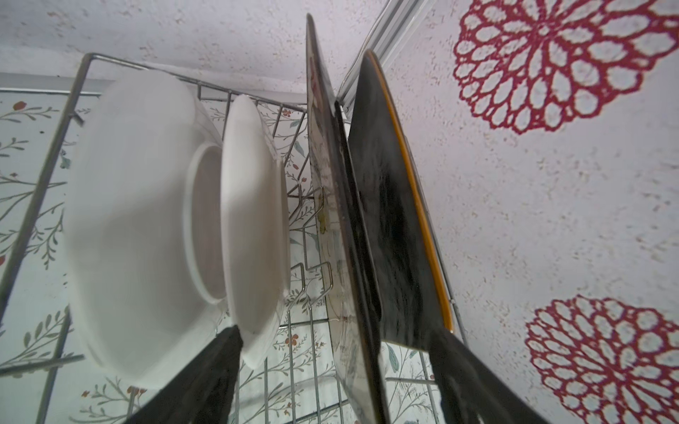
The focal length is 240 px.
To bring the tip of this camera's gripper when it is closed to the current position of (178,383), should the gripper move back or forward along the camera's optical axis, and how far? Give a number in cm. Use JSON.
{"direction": "back", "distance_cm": 2.9}

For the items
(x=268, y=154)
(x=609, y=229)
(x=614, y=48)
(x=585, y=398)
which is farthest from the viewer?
(x=585, y=398)

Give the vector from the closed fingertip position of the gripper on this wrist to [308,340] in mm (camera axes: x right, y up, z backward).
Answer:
(-33, -98, -187)

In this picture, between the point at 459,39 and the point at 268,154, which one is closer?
the point at 268,154

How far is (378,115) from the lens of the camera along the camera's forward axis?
6.80 inches

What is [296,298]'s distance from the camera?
0.290 m

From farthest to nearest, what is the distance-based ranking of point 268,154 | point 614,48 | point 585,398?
point 585,398 → point 614,48 → point 268,154

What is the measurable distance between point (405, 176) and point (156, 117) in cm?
14.1

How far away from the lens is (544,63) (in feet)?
0.896

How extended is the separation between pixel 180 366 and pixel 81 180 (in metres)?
0.111

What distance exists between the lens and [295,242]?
0.322m

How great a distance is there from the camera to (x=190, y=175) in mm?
139

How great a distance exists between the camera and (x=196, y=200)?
0.457 ft

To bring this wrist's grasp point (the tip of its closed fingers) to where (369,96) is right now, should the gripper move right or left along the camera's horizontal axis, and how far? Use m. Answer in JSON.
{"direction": "right", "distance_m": 0.026}

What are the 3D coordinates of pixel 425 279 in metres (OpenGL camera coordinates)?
(0.047, -0.036, -0.126)

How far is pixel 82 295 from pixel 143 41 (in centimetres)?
34.1

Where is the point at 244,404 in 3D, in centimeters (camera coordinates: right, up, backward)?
(-9.0, -18.1, -23.2)

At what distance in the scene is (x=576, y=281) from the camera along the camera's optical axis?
0.285m

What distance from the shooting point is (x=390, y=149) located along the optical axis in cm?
15.8

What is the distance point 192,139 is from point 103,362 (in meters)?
0.114

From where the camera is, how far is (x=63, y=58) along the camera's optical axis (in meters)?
0.279

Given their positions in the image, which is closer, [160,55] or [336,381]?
[336,381]

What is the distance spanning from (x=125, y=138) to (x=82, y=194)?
0.029 meters

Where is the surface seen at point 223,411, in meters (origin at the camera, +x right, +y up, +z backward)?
(-0.039, -0.066, -0.082)

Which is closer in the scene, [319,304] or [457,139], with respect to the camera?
[319,304]

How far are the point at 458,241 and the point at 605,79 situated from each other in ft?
0.799

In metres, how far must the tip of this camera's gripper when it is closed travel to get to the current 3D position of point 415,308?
0.068
